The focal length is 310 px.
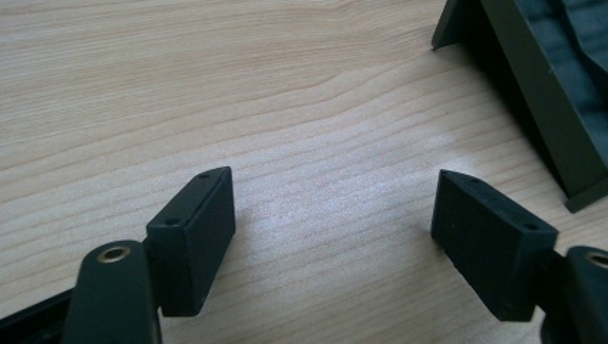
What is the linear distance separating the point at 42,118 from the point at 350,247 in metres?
0.136

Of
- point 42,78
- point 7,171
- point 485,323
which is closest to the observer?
point 485,323

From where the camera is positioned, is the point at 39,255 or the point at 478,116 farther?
the point at 478,116

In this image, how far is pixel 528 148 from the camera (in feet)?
0.409

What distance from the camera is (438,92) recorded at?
0.139 m

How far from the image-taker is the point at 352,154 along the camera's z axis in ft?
0.403

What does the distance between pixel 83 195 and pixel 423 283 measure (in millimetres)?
123

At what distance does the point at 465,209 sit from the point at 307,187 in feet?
0.181

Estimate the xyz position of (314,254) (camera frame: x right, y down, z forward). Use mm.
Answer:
(4, 27, 104)

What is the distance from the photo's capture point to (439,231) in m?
0.095

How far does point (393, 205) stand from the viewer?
0.113 metres

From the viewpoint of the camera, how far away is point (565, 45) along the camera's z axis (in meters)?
0.109

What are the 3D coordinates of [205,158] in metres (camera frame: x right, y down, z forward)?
(-0.038, -0.005, 0.121)

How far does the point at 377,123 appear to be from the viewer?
5.12 inches

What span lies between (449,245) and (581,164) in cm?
6.2

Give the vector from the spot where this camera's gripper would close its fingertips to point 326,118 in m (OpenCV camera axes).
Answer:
(0.000, -0.030, 0.018)

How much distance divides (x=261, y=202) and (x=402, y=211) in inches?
1.99

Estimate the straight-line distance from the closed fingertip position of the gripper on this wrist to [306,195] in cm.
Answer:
0.9

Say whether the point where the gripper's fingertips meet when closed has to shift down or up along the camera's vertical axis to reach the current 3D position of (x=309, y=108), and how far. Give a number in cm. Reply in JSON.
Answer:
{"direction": "up", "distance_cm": 3.5}

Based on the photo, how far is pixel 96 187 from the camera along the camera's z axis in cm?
11.4

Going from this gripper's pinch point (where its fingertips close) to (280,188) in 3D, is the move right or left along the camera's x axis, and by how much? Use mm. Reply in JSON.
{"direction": "left", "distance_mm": 18}

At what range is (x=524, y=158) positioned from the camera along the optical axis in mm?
122

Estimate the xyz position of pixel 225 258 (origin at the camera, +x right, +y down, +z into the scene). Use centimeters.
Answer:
(-2.6, 2.9, 10.3)

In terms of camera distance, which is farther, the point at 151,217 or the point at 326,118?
the point at 326,118

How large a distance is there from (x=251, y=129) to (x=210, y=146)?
0.059 feet

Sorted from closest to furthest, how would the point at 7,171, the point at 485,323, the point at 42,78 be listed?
the point at 485,323, the point at 7,171, the point at 42,78

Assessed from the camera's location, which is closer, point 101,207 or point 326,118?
point 101,207
